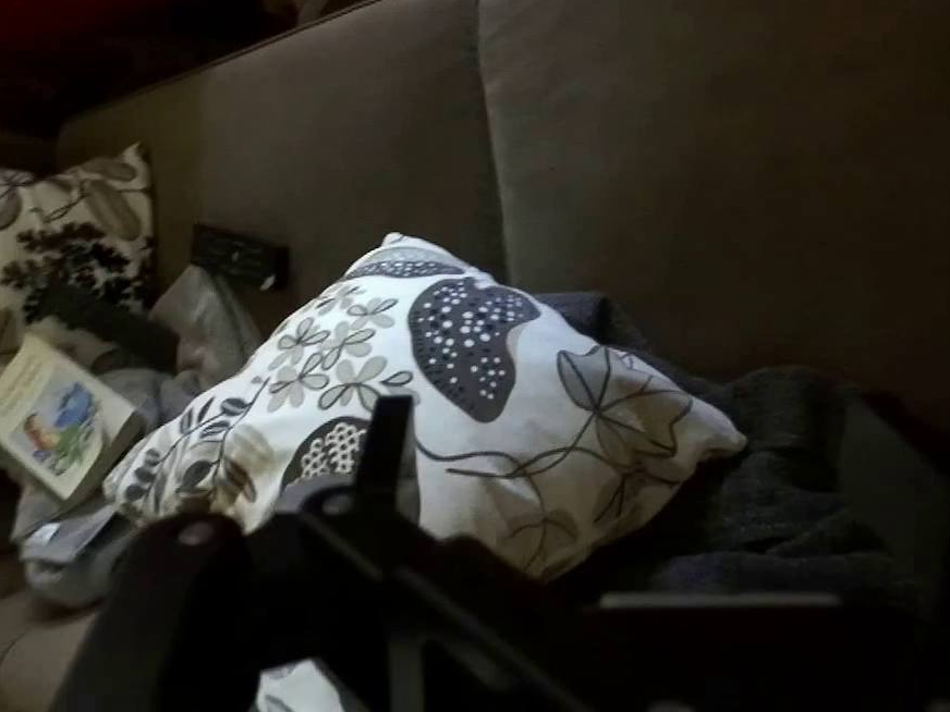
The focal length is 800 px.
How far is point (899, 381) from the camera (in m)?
0.58
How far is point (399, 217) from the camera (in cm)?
85.6
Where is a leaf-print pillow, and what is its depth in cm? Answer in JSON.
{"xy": [479, 406], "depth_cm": 54.7}
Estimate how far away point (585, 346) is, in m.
0.60
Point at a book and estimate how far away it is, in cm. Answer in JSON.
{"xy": [59, 417], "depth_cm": 93.1}
